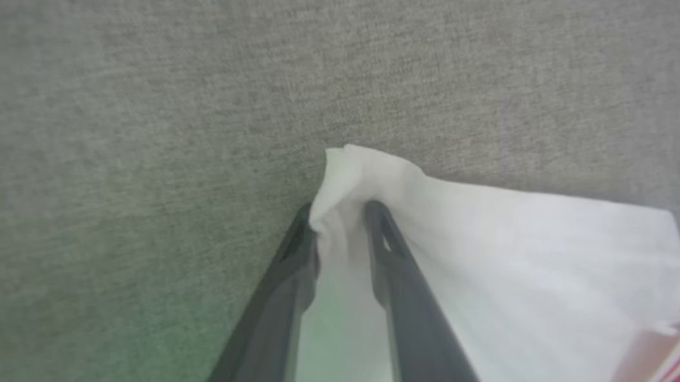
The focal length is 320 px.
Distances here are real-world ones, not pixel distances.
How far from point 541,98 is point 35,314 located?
157mm

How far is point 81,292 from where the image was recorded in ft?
0.279

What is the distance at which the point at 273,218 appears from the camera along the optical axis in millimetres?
89

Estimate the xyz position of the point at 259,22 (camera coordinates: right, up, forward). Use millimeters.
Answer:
(-21, 44, 83)

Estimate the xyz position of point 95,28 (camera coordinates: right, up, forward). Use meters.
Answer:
(-0.061, 0.040, 0.079)

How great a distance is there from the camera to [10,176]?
0.262 ft

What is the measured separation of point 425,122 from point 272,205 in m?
0.050

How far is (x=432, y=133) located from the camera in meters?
0.092

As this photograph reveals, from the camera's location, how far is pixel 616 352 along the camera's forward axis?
0.105 meters

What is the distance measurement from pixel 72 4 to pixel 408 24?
0.282 ft

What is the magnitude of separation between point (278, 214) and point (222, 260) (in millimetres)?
20

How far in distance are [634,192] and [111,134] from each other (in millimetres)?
165

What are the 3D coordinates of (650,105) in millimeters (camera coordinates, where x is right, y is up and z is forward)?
(109, 30, 101)

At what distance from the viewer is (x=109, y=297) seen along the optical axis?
0.086 meters

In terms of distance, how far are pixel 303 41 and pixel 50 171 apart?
7.2 centimetres

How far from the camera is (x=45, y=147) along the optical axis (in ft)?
0.264

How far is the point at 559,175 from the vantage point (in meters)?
0.099

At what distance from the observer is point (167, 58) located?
8.2 cm
